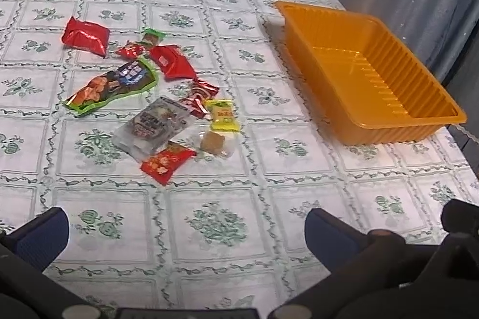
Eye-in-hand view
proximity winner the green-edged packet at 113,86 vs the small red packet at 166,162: The small red packet.
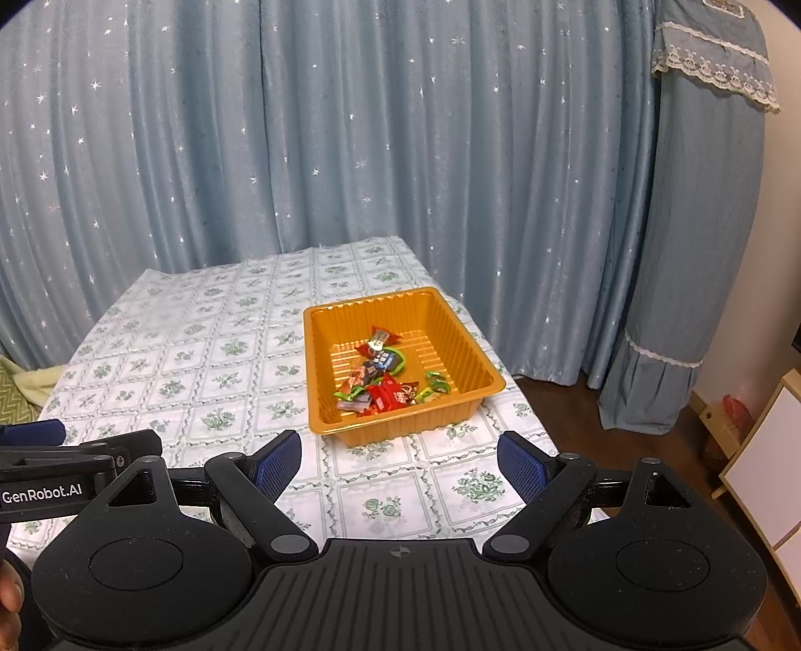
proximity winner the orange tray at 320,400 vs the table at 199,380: The orange tray.
